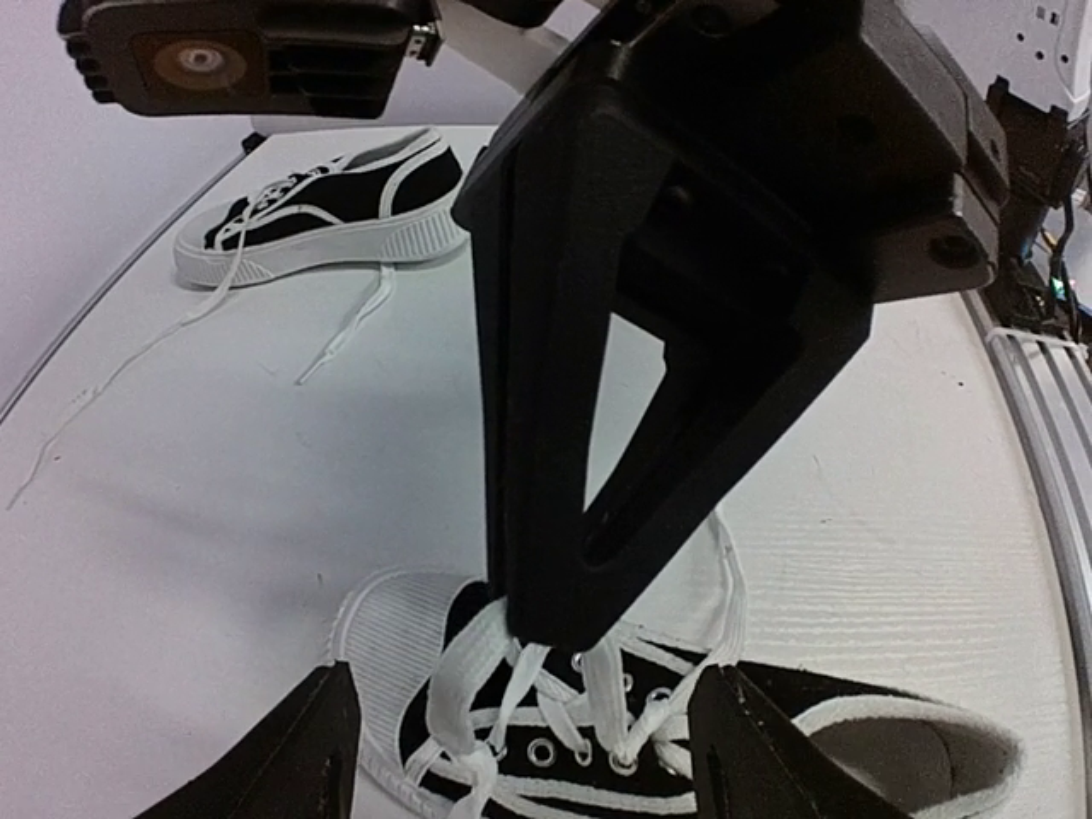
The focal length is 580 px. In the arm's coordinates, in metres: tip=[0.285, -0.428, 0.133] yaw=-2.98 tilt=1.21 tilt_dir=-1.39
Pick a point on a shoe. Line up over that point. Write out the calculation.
Shoe: pixel (372, 205)
Spot straight below the gripper: (547, 756)
Error right in the image ~ -0.107 m
Error up in the image ~ 0.312 m
Image right, in the arm's axes = (cos(yaw), sin(yaw)) = (cos(-2.98), sin(-2.98)) = (-0.987, -0.161)
Image up, in the arm's axes = (-sin(yaw), cos(yaw)) = (0.161, -0.987)
Move = error right * image right + error up * image up = -0.107 * (-0.987, -0.161) + 0.312 * (0.161, -0.987) = (0.156, -0.291) m
Target = tip + move = (0.285, -0.428) + (0.156, -0.291) = (0.441, -0.719) m
Length of the move = sqrt(0.156**2 + (-0.291)**2) = 0.330 m
Already lined up (within 0.02 m)? 0.330 >= 0.02, so no
